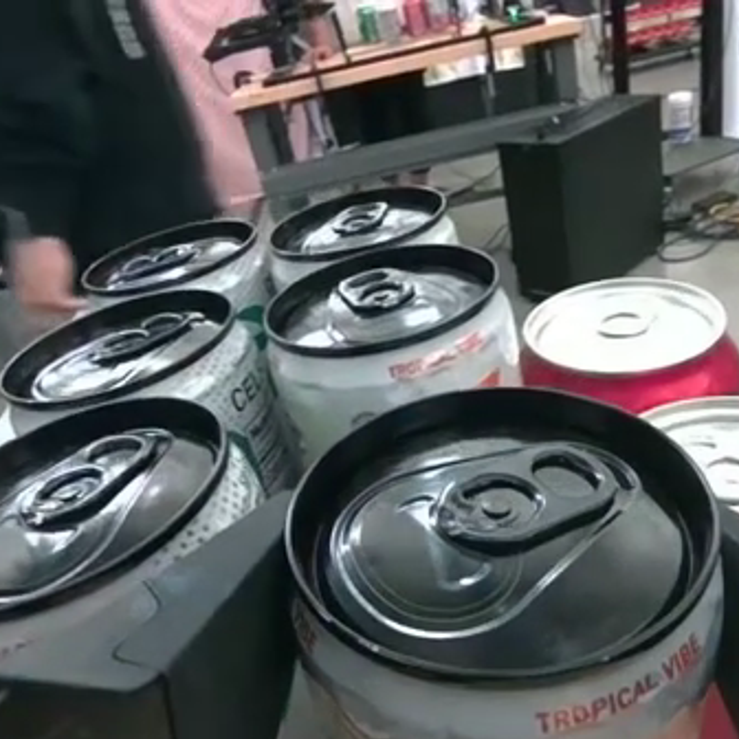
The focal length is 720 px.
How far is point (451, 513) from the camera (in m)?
0.088
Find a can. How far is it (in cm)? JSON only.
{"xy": [632, 348], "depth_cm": 18.3}
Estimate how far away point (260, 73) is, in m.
2.741
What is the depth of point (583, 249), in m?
2.374
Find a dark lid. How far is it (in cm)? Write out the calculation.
Position in the image: (139, 339)
Edge pixels: (3, 395), (229, 305)
Size in the image = √((229 − 3)² + (395 − 305)²) = 243 px
Physical size ≈ 5.3 cm
Distance = focal length × physical size ÷ size in the image = 720 × 5.3 ÷ 243 = 15.7 cm
